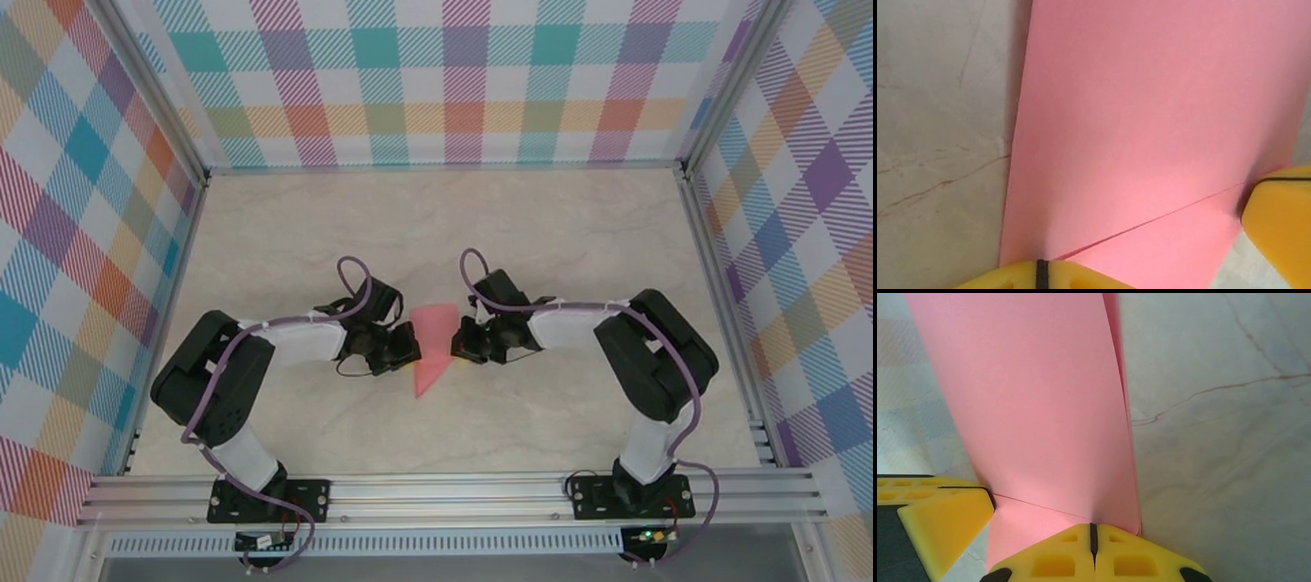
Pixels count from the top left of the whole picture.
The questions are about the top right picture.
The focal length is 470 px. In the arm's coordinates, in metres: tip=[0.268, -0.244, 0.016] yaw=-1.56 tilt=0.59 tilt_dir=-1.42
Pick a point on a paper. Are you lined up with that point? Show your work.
Paper: pixel (1189, 36)
Where the gripper would land: (1037, 280)
Gap right in the picture ≈ 0.035 m
Gap up in the picture ≈ 0.046 m
Picture right, in the arm's axes = (cos(yaw), sin(yaw)) = (cos(-1.56), sin(-1.56)) = (0.011, -1.000)
Picture up, in the arm's axes = (-sin(yaw), cos(yaw)) = (1.000, 0.011)
Move = gap right × picture right + gap up × picture up = 0.035 × (0.011, -1.000) + 0.046 × (1.000, 0.011) = (0.046, -0.034) m
Target = tip + move = (0.268, -0.244) + (0.046, -0.034) = (0.314, -0.278) m
Distance to move = √(0.046² + (-0.034)²) = 0.057 m
Lined up (within 0.02 m)? 0.057 ≥ 0.02, so no
